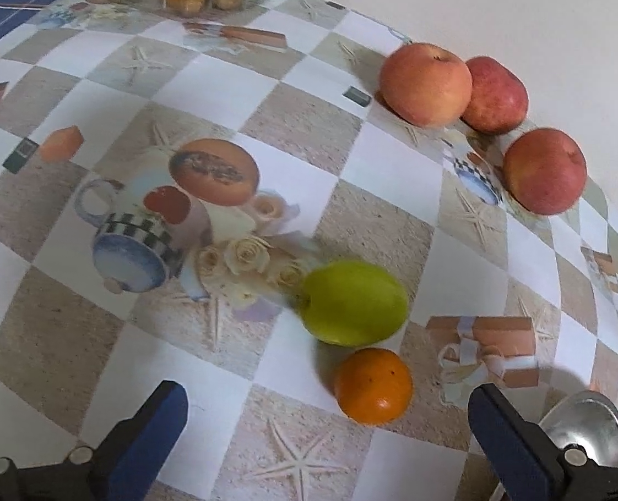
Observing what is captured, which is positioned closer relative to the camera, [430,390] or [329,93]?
[430,390]

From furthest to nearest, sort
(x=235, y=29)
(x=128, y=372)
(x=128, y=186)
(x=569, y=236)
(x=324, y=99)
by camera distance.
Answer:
(x=569, y=236) > (x=235, y=29) > (x=324, y=99) > (x=128, y=186) > (x=128, y=372)

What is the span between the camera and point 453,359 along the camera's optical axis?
0.18 meters

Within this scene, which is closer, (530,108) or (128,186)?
(128,186)

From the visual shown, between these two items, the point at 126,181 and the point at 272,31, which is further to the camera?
the point at 272,31

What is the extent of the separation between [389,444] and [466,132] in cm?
26.7

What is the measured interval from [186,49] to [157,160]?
11.3cm

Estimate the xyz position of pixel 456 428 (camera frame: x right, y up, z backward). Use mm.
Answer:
(85, -101, -161)

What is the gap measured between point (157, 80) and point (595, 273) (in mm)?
437

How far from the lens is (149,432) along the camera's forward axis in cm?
7.6

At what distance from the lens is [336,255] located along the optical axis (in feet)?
0.59

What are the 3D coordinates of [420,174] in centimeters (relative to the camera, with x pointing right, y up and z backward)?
(7.5, 5.3, -22.0)

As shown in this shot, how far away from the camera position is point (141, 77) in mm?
194

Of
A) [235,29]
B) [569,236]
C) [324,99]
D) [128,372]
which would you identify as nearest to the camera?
[128,372]

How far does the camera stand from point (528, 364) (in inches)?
7.39

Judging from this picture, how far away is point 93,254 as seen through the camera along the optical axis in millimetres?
146

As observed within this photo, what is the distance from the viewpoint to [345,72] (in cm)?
25.7

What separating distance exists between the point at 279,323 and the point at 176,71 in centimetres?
18.7

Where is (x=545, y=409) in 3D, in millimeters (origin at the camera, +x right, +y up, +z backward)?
(169, -110, -179)

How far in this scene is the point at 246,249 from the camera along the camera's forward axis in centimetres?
16.9

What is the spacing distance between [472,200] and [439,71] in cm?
9.9

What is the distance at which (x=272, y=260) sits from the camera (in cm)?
17.1

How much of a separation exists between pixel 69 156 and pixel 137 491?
183 millimetres
